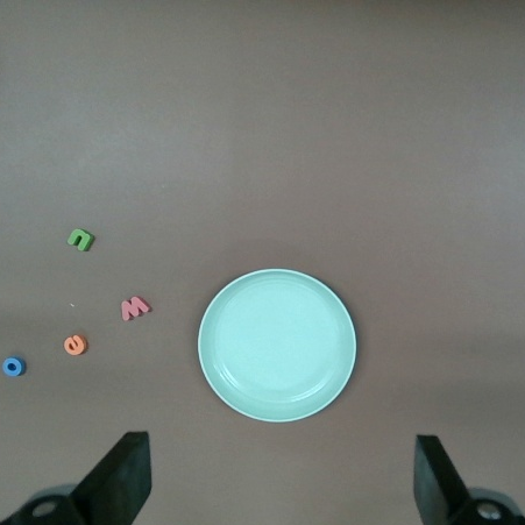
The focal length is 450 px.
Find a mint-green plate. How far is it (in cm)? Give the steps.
Position in the image: (278, 343)
Opposite edges: (198, 345), (355, 345)
Apparent size = 355 - 198 = 157 px
Real size ≈ 19.8 cm
Depth = focal length · real size / apparent size = 450 · 19.8 / 157 = 56.8 cm
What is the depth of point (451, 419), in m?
0.600
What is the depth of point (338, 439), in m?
0.605
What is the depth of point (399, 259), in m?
0.573
